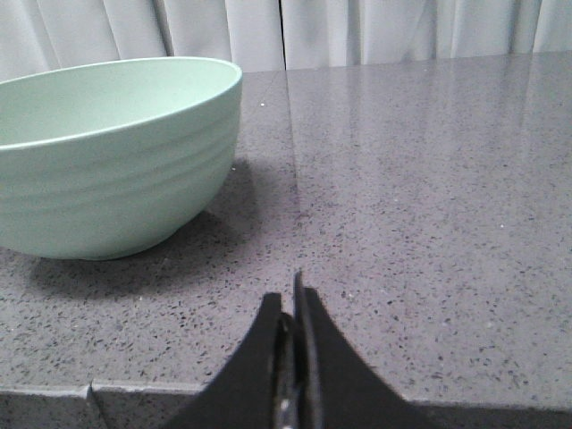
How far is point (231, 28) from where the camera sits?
2.373 ft

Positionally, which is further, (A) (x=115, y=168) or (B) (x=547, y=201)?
(B) (x=547, y=201)

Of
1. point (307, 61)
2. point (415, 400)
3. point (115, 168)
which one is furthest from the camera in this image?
point (307, 61)

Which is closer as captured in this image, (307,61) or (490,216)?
(490,216)

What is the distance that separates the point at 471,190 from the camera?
0.319 m

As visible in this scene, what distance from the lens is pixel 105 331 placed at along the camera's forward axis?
0.224 m

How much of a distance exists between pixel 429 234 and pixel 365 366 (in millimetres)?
210

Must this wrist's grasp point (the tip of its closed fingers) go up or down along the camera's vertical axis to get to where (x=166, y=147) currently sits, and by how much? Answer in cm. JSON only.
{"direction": "up", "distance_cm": 6.0}

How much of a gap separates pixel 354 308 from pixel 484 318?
6.0 cm

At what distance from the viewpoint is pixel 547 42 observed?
2.245ft

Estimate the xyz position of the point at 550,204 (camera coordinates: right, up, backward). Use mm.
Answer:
(175, 0, -292)

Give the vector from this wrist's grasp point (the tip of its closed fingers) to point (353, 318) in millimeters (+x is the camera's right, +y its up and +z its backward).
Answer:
(31, -24, -99)

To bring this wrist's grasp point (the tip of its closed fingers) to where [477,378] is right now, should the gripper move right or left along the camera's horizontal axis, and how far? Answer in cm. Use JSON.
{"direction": "right", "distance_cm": 7.6}

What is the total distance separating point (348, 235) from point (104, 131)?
157 millimetres

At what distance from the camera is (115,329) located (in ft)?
0.738

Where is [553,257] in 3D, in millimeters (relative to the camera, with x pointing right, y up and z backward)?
(147, -29, -242)

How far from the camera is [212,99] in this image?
0.229m

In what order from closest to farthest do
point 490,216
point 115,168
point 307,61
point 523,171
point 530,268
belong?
point 115,168, point 530,268, point 490,216, point 523,171, point 307,61

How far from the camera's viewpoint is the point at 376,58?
0.725 meters

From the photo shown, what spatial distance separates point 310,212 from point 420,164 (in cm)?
11.4

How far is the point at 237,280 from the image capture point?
251mm

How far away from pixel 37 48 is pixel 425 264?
2.600 feet

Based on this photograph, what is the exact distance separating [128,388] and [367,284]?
12.7 cm

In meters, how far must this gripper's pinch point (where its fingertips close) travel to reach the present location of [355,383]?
0.045

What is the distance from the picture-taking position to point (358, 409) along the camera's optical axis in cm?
6.5

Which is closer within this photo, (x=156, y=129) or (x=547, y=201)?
(x=156, y=129)

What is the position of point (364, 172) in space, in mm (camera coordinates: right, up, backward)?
(67, 27, -363)
